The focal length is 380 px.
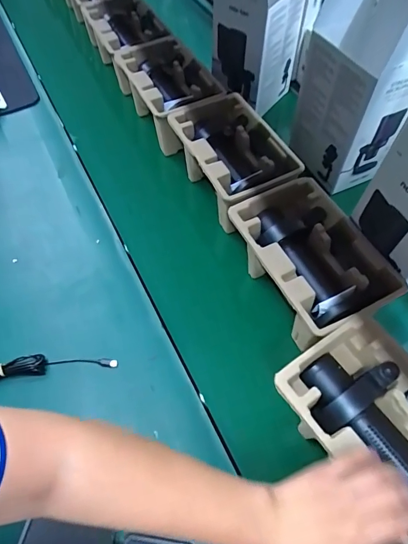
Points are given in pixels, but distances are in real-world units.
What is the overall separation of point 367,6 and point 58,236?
1.996 ft

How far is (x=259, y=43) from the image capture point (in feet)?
2.156

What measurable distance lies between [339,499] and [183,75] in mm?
729

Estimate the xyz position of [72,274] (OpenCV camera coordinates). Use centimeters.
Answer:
(-20.9, 0.3, 60.5)

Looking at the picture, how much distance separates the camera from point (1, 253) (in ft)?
2.075

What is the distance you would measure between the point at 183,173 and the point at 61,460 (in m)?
0.600

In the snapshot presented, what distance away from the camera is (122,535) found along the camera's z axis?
429 millimetres

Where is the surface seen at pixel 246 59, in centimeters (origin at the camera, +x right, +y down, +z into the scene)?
(7.9, -39.3, 70.0)

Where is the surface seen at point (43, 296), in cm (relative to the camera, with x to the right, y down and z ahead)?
(-25.2, 3.8, 59.9)

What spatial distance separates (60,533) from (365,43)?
818mm

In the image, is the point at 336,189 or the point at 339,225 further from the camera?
the point at 336,189

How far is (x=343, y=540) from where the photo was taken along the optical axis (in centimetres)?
31.6

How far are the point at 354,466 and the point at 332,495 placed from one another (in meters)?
0.039

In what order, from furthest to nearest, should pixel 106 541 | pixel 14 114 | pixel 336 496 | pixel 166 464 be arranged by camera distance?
1. pixel 14 114
2. pixel 106 541
3. pixel 336 496
4. pixel 166 464

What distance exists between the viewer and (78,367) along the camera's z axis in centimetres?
54.0

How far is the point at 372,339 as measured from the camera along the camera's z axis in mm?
449

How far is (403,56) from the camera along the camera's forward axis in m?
0.498

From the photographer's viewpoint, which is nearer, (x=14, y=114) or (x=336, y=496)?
(x=336, y=496)

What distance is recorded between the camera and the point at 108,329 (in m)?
0.566

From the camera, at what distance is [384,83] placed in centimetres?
52.4

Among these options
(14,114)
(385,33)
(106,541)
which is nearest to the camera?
(106,541)

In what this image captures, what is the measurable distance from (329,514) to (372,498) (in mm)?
44

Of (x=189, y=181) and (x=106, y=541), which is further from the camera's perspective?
(x=189, y=181)
